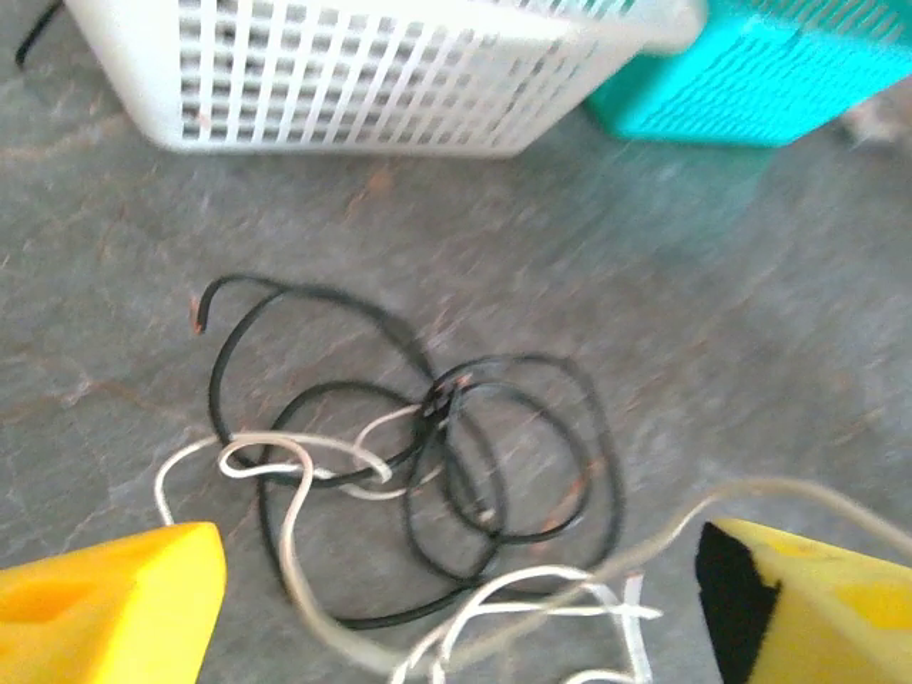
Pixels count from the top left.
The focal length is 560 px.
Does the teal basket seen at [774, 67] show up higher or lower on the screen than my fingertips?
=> higher
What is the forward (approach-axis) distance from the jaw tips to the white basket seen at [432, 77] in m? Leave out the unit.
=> 0.177
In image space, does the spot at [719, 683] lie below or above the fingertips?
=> below
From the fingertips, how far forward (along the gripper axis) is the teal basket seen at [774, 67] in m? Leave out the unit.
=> 0.285
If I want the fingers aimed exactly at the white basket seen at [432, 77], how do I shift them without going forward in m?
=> 0.011 to the left / 0.070 up
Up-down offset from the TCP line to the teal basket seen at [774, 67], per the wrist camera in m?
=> 0.076 up
